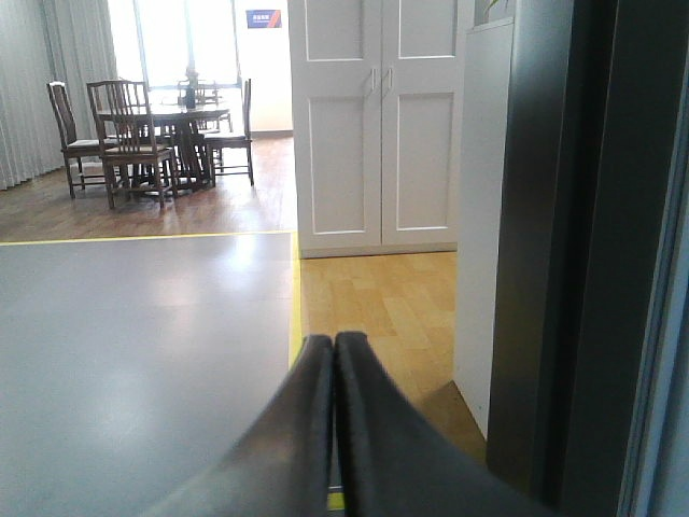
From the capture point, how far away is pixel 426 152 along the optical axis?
2589mm

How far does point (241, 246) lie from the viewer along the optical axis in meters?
2.950

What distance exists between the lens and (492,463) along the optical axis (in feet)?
1.345

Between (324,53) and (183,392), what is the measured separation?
158.9 centimetres

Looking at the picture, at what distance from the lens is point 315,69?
7.981ft

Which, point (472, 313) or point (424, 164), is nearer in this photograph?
point (472, 313)

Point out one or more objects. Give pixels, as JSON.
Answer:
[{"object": "door", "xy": [559, 268]}]

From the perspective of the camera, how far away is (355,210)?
2645mm

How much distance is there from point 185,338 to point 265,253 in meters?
0.893

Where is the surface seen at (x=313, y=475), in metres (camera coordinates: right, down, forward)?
(-0.002, 0.029, 0.066)

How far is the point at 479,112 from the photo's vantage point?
1.326 m

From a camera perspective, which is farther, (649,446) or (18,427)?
(18,427)

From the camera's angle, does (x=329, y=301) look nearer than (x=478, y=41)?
No

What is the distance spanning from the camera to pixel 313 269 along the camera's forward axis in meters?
2.578

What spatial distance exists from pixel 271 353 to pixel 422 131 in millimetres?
1331

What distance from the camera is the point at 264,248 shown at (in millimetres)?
2887

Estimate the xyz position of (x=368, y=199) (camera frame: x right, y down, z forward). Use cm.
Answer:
(18.9, -21.3, 263.1)

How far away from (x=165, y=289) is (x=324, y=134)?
1.044 meters
